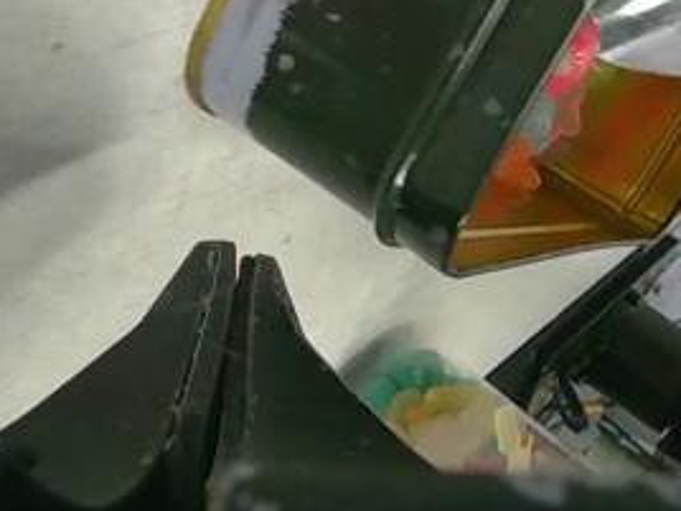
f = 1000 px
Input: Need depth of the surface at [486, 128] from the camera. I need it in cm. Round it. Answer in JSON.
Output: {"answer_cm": 14}
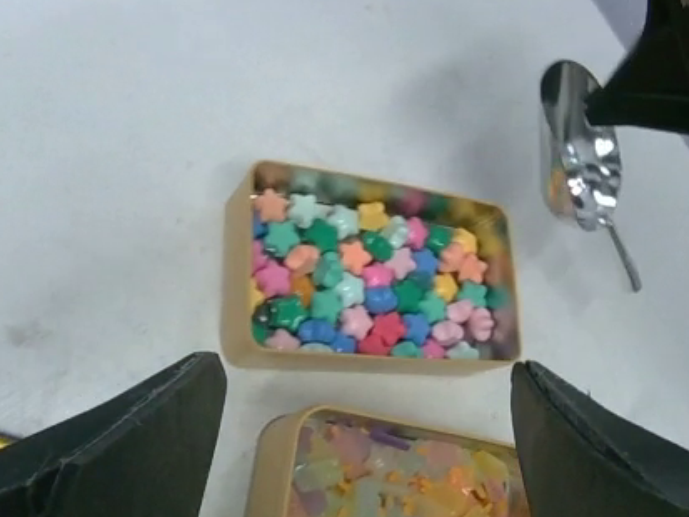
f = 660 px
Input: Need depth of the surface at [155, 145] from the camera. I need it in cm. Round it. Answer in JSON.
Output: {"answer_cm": 42}
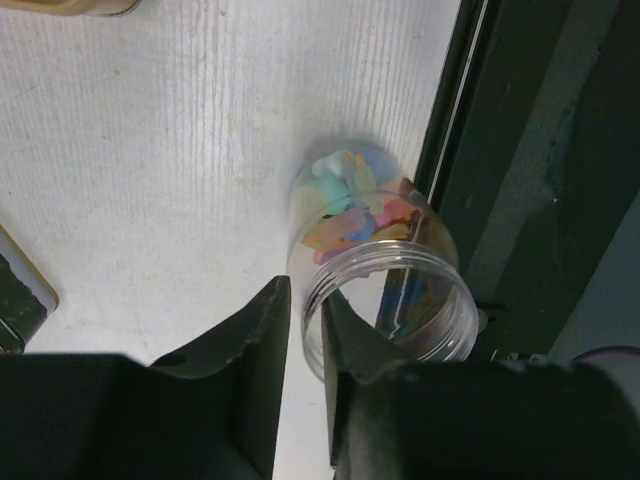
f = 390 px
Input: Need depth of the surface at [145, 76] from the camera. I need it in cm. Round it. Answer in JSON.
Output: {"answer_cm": 21}
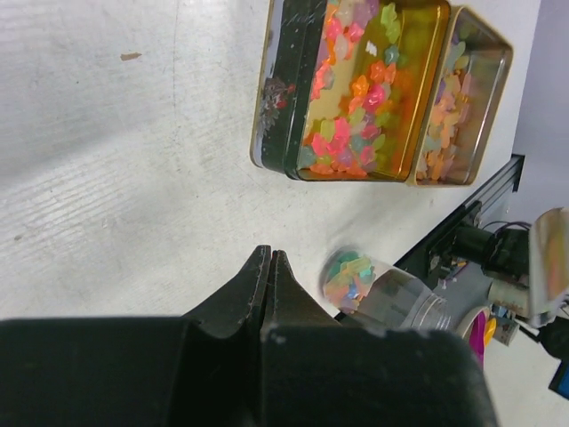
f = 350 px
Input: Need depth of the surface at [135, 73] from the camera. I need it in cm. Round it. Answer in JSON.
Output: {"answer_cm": 21}
